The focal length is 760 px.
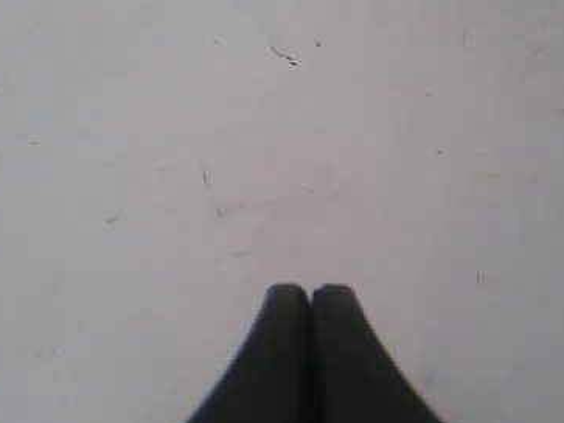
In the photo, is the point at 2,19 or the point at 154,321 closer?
the point at 154,321

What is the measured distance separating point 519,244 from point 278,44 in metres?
0.126

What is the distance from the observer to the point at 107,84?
11.58 inches

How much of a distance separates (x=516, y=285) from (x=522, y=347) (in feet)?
0.071

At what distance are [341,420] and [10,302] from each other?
0.181m

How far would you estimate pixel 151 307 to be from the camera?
240 mm

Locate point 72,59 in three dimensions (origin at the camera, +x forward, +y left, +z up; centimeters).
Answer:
(30.1, 8.3, 6.0)

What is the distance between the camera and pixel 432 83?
0.303 m

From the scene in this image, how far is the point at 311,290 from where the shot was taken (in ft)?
0.805

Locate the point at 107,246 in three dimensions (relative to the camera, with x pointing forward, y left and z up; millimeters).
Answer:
(252, 56, -11)

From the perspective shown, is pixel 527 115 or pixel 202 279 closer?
pixel 202 279

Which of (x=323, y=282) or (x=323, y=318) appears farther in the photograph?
(x=323, y=282)

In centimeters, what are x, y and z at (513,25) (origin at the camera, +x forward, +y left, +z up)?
(32.5, -10.1, 8.1)

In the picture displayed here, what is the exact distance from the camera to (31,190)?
26.3 centimetres

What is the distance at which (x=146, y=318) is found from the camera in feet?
0.780

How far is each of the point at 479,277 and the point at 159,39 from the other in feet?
0.519

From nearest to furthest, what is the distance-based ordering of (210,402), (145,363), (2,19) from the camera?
(210,402), (145,363), (2,19)

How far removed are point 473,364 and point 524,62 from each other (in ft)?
0.458

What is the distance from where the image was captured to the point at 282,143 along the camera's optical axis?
280 millimetres

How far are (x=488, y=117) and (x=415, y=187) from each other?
0.048m

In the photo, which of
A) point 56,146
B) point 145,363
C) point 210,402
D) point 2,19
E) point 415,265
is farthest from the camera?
point 2,19

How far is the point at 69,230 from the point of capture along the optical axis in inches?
10.02

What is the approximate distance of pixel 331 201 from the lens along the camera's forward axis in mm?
266
